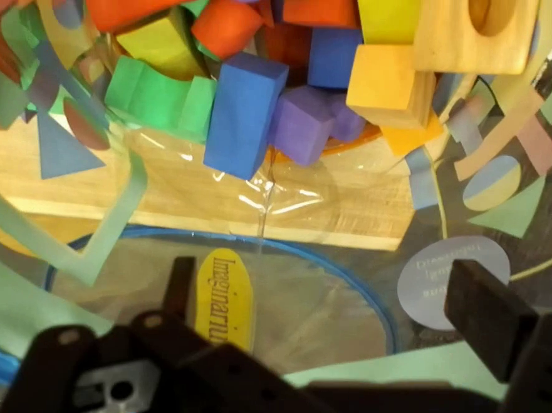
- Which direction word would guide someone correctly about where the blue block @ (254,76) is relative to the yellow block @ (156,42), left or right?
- right
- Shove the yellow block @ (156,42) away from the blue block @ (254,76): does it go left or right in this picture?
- left
